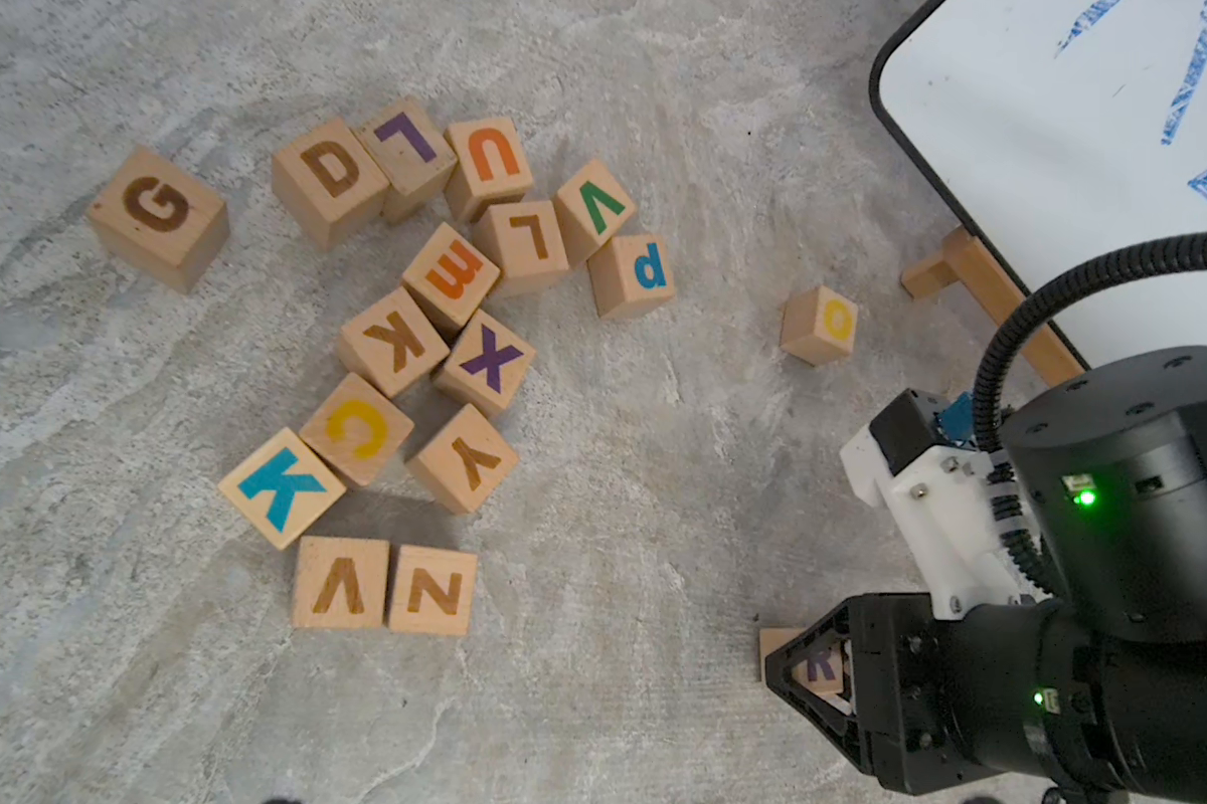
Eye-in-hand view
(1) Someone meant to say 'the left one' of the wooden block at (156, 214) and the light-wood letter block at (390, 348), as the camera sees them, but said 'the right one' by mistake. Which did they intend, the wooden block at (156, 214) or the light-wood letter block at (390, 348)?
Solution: the wooden block
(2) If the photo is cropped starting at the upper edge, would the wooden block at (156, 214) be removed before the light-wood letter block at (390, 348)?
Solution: yes
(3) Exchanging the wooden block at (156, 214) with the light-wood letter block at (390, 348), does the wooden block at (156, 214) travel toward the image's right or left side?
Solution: right
